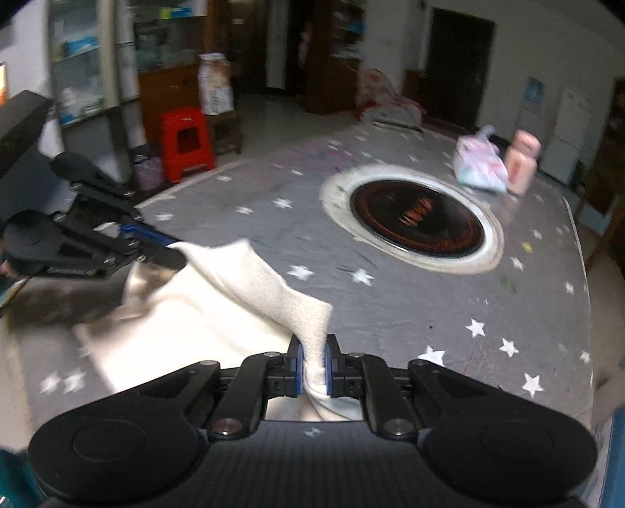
Report the depth value at point 323,68.
Approximately 3.19 m.

the depth at point 330,101?
Approximately 3.52 m.

If you stretched a string from point 323,68 straight to point 536,133, how long would it be?
Approximately 3.17 m.

Please report the distance between the lens and point 373,184.
Approximately 0.52 m.

How far does point 369,368 sit from point 89,321?
Approximately 0.30 m.

